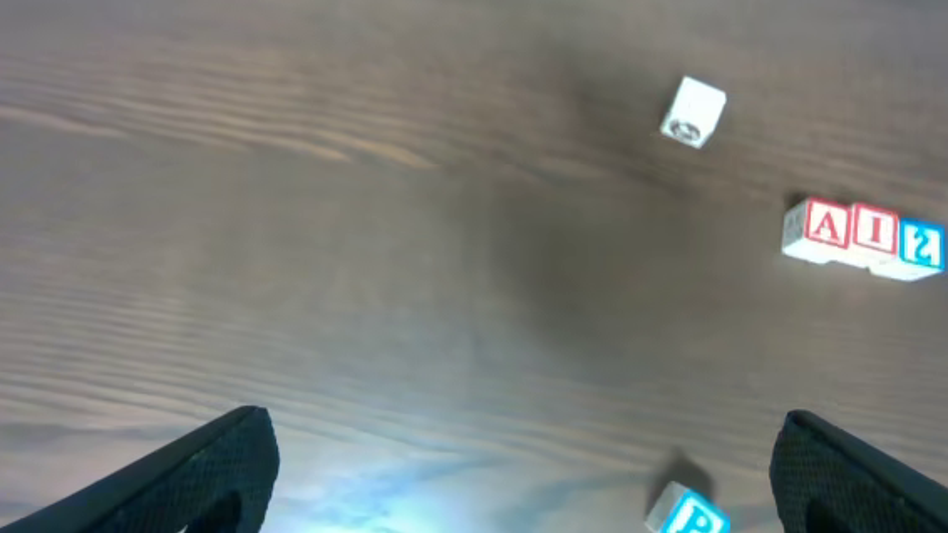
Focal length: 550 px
the white cube at (692, 118) sideways correction (m; use signs: + is right): 0.116
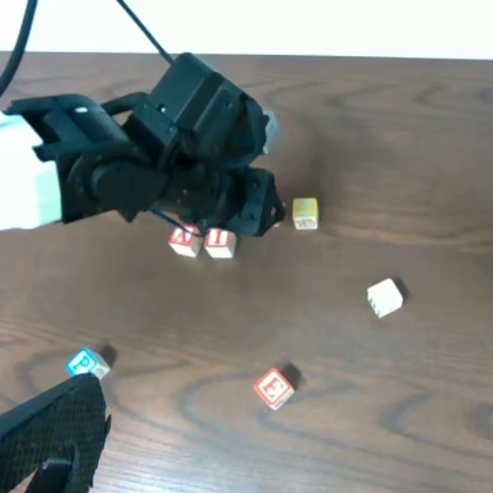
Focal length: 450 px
the white cube at (382, 295) sideways correction (m; positive means right): 0.077
